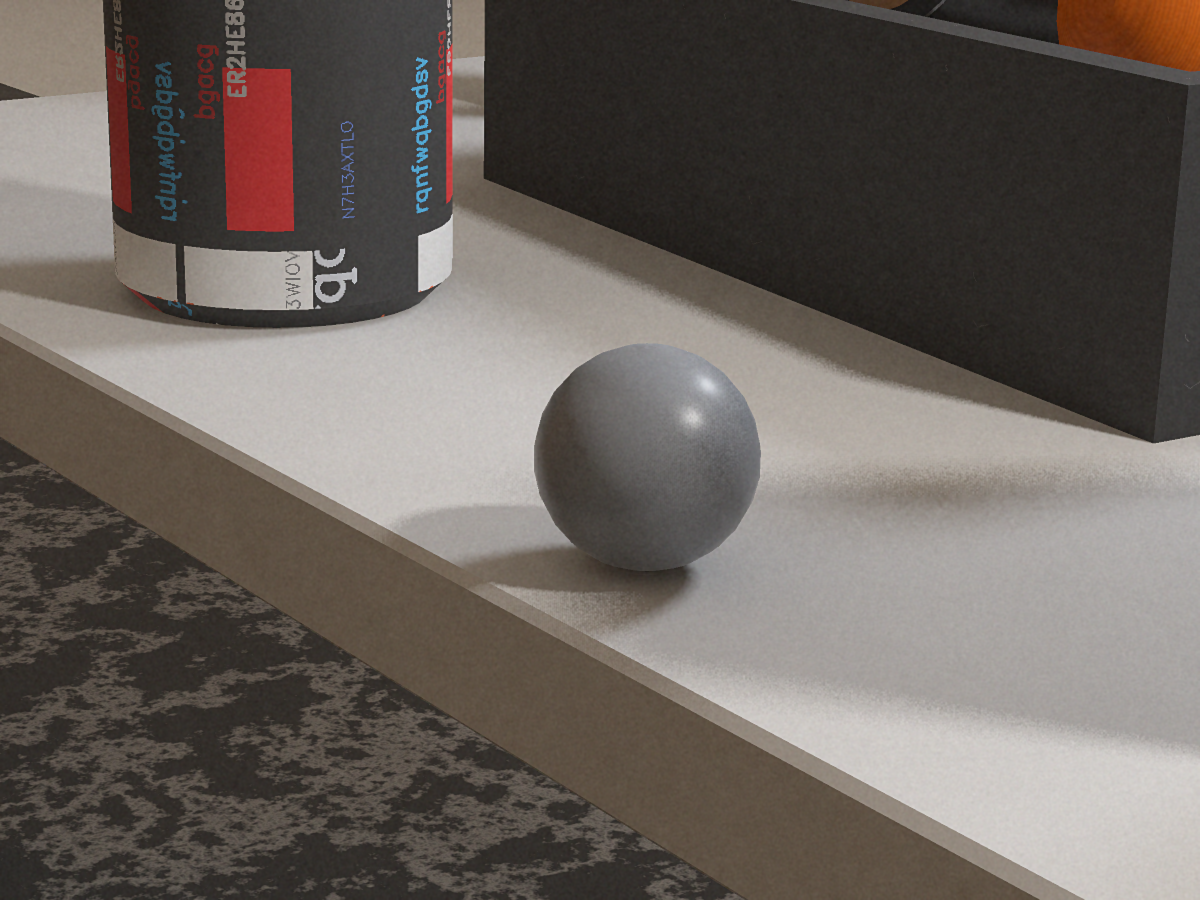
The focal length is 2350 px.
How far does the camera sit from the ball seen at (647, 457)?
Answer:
39.2 cm.
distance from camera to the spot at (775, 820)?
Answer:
35.2 cm.
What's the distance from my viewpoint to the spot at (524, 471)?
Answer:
46.6 cm.
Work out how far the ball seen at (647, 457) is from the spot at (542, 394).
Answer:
12.6 cm.
